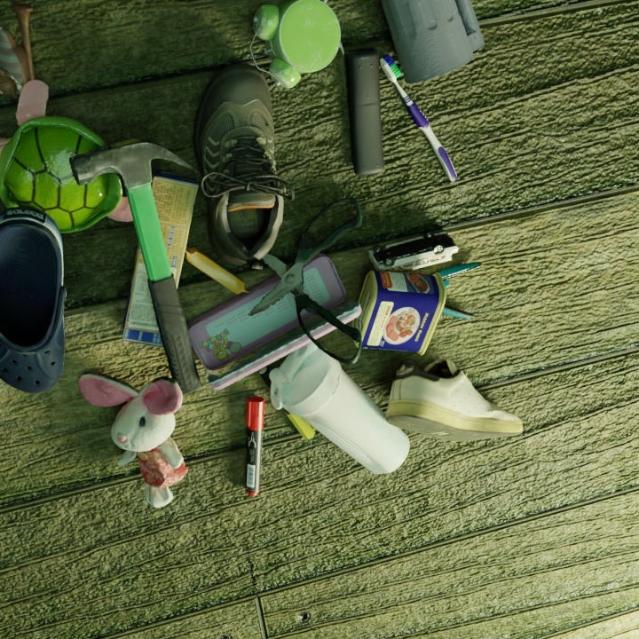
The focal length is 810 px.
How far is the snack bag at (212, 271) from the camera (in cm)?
102.0
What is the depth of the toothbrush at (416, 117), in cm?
102.0
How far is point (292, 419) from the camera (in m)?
1.103
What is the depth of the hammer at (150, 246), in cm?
93.7
